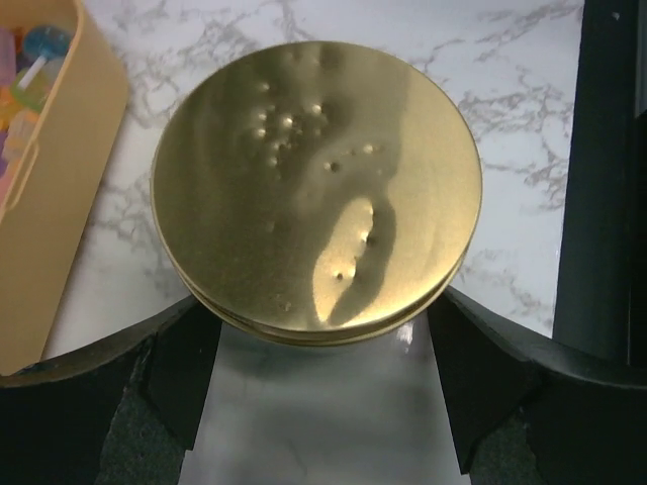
[request] Teleop here, how wide is the round gold lid so I can set the jaws in inches? Roughly is fine.
[reply] 3
[request] What is the distance between the camera and the round gold lid in inches? Roughly is fine.
[reply] 4
